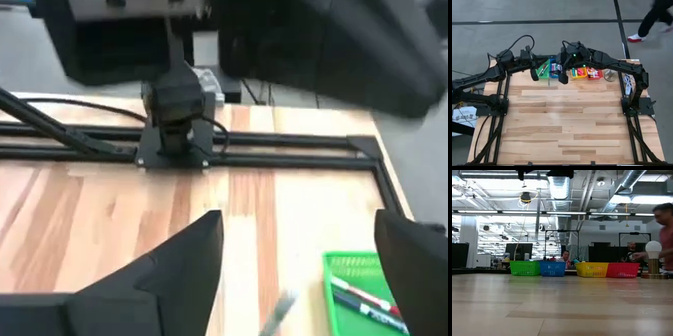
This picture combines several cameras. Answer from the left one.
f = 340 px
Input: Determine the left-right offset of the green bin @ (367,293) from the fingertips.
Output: Taken left-right from the claw, the green bin @ (367,293) is located 12.7 centimeters to the right.
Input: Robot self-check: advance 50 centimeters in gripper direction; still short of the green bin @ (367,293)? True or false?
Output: false
